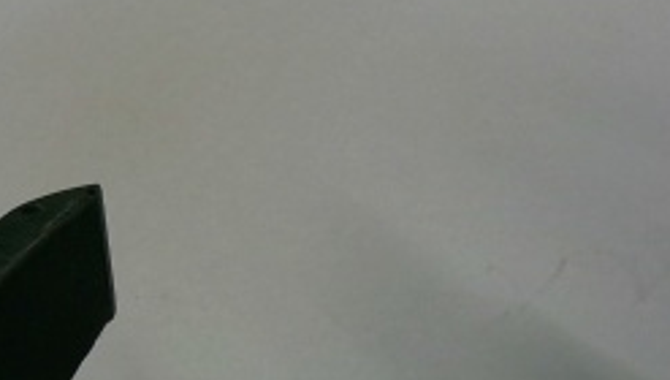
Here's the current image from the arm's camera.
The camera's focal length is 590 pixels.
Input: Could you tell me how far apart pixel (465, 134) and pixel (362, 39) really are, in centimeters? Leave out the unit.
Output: 6.3
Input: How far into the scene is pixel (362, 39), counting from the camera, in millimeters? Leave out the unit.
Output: 219
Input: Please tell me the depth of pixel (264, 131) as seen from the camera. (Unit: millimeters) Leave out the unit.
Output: 203
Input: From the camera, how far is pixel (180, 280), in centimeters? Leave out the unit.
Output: 17.5
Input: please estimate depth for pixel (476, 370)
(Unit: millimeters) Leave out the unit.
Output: 139
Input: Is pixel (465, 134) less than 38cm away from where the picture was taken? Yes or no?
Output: Yes
